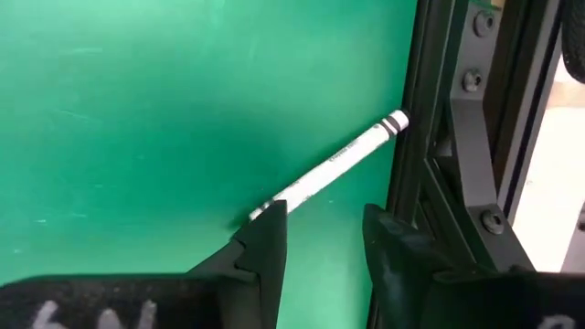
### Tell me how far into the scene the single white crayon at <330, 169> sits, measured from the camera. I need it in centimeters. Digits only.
12

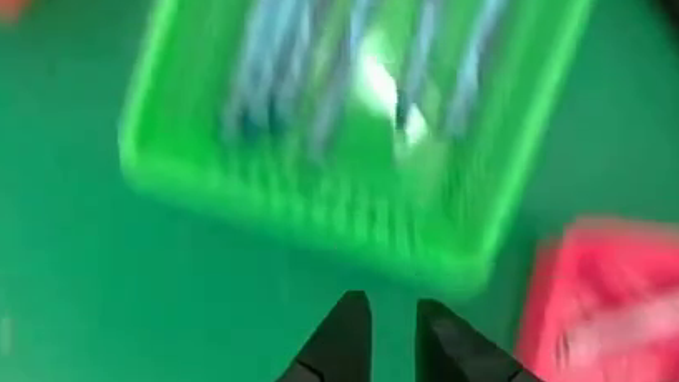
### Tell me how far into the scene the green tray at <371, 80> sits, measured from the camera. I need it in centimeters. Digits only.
20

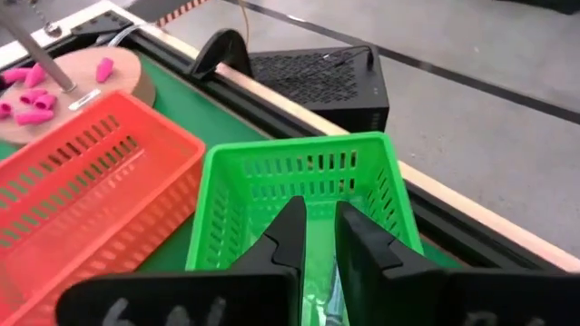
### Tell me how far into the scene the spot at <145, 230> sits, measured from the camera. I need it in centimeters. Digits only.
19

